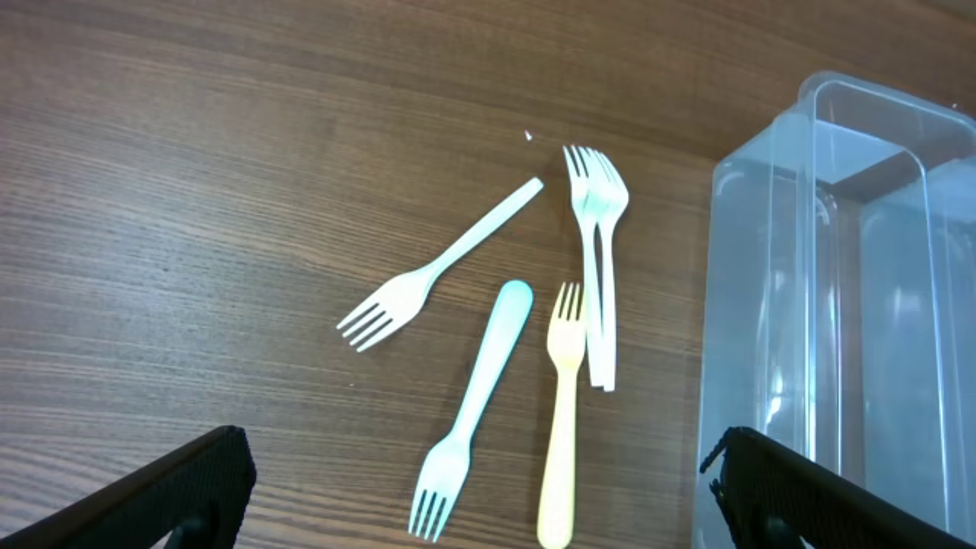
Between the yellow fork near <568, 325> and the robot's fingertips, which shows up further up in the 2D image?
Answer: the yellow fork near <568, 325>
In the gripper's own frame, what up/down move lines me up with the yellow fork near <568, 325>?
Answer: down 9.8 cm
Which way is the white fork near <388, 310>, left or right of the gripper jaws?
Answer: left
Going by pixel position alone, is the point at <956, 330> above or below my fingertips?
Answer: above
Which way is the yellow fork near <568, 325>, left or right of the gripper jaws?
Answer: right
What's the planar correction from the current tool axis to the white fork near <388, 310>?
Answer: left 6.0 cm, down 7.8 cm
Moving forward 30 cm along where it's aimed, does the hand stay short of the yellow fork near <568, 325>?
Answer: no
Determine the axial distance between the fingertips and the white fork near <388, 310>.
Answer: ~18.8 cm
